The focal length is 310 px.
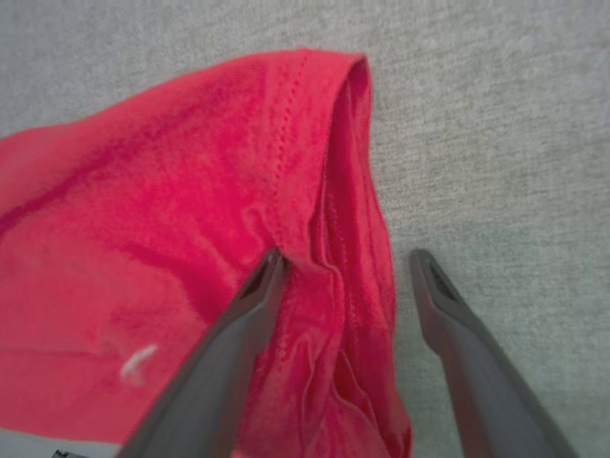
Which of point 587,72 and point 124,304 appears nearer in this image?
point 587,72

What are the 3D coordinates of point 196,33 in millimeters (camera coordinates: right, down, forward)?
(-38, -68, 111)

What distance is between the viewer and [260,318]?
8.3cm

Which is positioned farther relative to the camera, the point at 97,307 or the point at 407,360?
the point at 97,307

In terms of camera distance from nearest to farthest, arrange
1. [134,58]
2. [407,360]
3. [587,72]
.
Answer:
[587,72], [407,360], [134,58]

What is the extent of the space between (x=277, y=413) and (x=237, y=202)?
0.072 m

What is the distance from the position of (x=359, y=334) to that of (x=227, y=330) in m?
0.045

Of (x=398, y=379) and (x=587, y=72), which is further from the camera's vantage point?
(x=398, y=379)

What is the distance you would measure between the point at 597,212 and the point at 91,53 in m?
0.185

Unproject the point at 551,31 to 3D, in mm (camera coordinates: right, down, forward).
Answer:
(65, -52, 74)

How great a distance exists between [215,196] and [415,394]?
9.6cm

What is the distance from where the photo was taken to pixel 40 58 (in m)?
0.141

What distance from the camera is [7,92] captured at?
151mm

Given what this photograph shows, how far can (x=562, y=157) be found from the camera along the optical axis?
7.6 cm

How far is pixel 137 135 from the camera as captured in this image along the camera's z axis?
0.115m

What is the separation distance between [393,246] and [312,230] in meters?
0.026

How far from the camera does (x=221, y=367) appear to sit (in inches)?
2.71

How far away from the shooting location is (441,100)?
0.085 m

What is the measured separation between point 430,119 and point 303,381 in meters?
0.092

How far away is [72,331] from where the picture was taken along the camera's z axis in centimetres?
14.3

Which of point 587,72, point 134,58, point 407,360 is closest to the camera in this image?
point 587,72

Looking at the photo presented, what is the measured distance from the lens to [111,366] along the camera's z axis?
0.457 feet

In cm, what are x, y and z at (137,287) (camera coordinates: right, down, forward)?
(-6.4, 2.3, 12.7)
